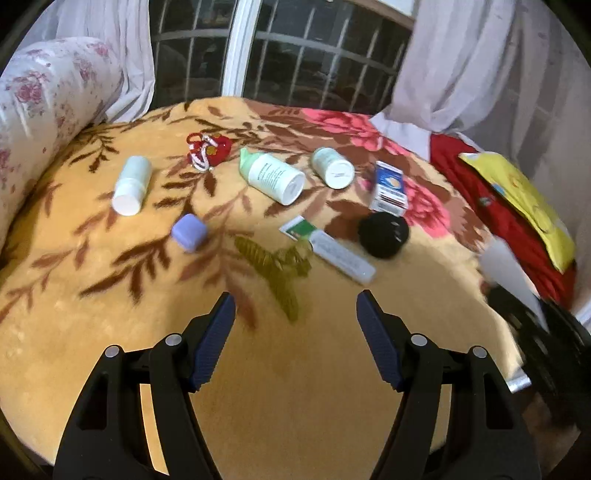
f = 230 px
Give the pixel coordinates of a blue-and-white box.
(388, 188)
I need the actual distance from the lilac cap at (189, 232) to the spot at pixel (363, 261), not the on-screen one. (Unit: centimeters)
Between the lilac cap at (189, 232) and the spot at pixel (363, 261), the distance is 17.4 centimetres.
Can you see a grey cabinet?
no
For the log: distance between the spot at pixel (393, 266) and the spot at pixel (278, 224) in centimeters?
The estimated distance from the spot at pixel (278, 224) to the spot at pixel (393, 266) is 14.5 centimetres.
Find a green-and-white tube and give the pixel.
(332, 251)
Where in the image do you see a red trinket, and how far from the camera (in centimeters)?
(208, 151), 27.6 centimetres
